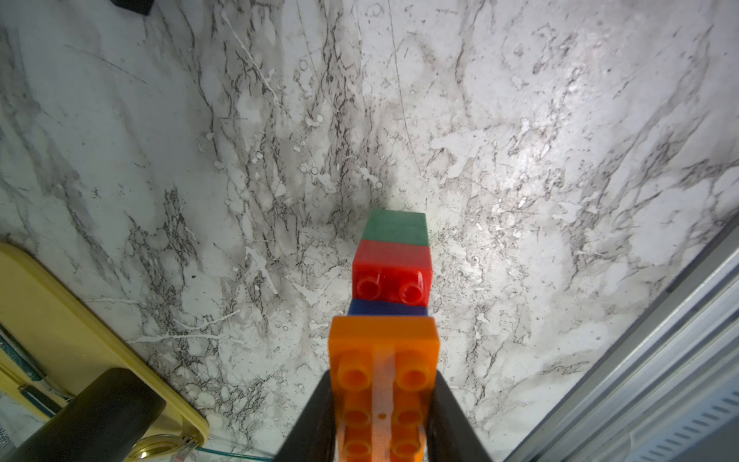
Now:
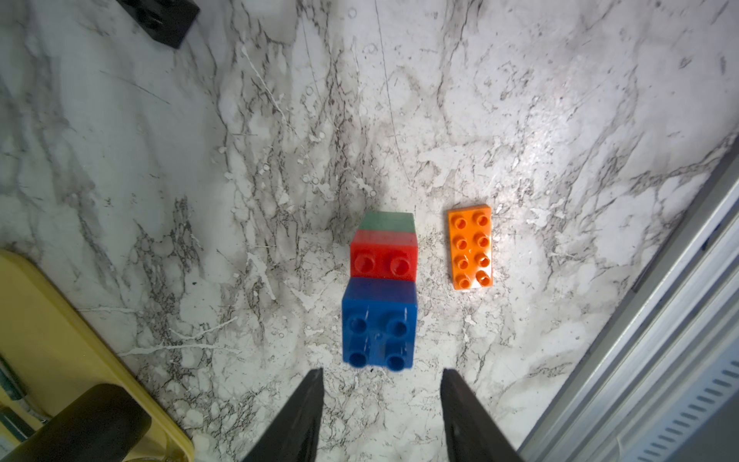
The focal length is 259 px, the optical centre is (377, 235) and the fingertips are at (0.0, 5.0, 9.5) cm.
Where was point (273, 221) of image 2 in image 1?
[270, 215]
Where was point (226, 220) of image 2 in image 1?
[221, 213]
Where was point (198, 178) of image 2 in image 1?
[187, 167]
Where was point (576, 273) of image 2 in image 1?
[604, 273]
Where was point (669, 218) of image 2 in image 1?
[722, 215]
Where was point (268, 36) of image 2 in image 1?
out of view
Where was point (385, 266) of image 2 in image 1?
[393, 291]
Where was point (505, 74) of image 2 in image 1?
[541, 40]
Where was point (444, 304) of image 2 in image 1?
[455, 302]
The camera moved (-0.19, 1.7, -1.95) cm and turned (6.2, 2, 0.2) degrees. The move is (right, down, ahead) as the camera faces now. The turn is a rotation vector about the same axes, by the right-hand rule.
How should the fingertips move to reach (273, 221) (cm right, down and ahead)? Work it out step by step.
Same point in image 1: (270, 215)
Lens distortion: small
With the camera's turn undone = (270, 215) rotated by (-6.2, -2, -0.2) degrees = (260, 243)
Parallax in y = 243 - 221 = 22 px
Pixels from centre = 243 - 235 = 8 px
Depth = (focal length × move down - pixels from centre × move ahead) / parallax = (259 × 1.7 - 8 × (-1.95)) / 22 = (440.3 - (-15.6)) / 22 = 455.9 / 22 = 20.7 cm
Right of the camera = (x - centre x) × depth / focal length = (273 - 377) × 20.7 / 259 = -8.3 cm
Down from the camera = (y - centre y) × depth / focal length = (221 - 235) × 20.7 / 259 = -1.1 cm
From the fingertips = (right, down, depth) - fingertips = (-8.3, -1.1, 20.7) - (0.0, 5.0, 9.5) = (-8.3, -6.1, 11.2) cm
Would closing now pinch that exact spot? no
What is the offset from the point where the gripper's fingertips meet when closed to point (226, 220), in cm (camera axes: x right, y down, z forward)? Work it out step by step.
Same point in image 1: (221, 213)
Lens distortion: small
With the camera's turn undone = (221, 213) rotated by (-6.2, -2, -0.2) degrees = (209, 241)
Parallax in y = 241 - 220 = 21 px
Pixels from centre = 241 - 235 = 6 px
Depth = (focal length × move down - pixels from centre × move ahead) / parallax = (259 × 1.7 - 6 × (-1.95)) / 21 = (440.3 - (-11.7)) / 21 = 452 / 21 = 21.5 cm
Right of the camera = (x - centre x) × depth / focal length = (226 - 377) × 21.5 / 259 = -12.5 cm
Down from the camera = (y - centre y) × depth / focal length = (220 - 235) × 21.5 / 259 = -1.2 cm
From the fingertips = (right, down, depth) - fingertips = (-12.5, -1.2, 21.5) - (0.0, 5.0, 9.5) = (-12.5, -6.2, 12.0) cm
Would closing now pinch that exact spot? no
